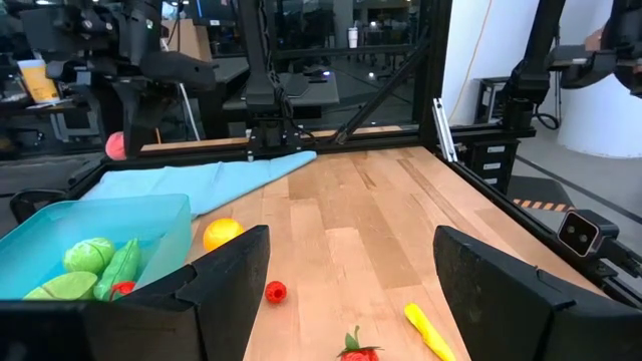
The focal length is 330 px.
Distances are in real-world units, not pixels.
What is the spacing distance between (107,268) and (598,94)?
370.9cm

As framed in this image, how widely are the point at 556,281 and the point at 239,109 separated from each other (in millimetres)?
1002

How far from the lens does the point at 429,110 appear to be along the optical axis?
0.747 metres

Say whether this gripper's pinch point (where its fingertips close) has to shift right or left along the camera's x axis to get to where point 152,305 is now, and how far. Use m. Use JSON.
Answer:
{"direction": "left", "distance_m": 0.041}

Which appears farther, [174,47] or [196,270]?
[174,47]

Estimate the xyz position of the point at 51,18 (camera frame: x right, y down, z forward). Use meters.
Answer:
(-0.227, -0.138, 0.269)

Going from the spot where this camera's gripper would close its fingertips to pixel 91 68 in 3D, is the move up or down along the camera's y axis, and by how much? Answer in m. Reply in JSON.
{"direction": "up", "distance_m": 0.134}

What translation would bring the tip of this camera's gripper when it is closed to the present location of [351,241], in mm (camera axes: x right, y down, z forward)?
(28, 60, 342)

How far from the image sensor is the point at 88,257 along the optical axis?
1.237 ft

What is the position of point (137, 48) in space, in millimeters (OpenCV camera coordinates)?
(-180, -131, 310)

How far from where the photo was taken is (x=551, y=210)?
2.140 metres

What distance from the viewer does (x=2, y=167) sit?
9.503 feet

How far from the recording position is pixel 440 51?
686mm

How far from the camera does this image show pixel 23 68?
5.508 feet

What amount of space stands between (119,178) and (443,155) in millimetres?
686

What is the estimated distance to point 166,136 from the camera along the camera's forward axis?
9.059 ft

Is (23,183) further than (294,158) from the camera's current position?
Yes

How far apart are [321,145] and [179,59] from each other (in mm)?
473

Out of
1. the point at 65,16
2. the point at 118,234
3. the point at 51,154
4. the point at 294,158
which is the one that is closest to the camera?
the point at 65,16

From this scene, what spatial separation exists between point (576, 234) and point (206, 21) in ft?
3.126

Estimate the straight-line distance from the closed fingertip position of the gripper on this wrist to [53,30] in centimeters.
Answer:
32.4

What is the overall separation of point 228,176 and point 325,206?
0.225m

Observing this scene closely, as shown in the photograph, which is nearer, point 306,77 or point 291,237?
point 291,237

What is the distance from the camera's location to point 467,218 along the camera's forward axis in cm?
49.6

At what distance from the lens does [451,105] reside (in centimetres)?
333.6

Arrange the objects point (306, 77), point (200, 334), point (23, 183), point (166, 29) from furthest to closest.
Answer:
1. point (23, 183)
2. point (306, 77)
3. point (166, 29)
4. point (200, 334)

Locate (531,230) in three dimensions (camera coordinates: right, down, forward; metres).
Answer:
(0.299, 0.067, 0.465)
